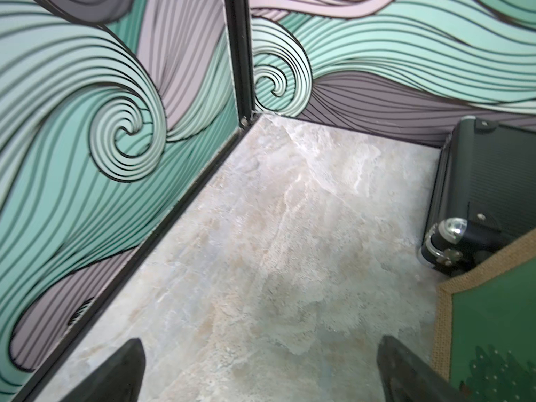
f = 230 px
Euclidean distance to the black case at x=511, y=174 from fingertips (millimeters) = 311
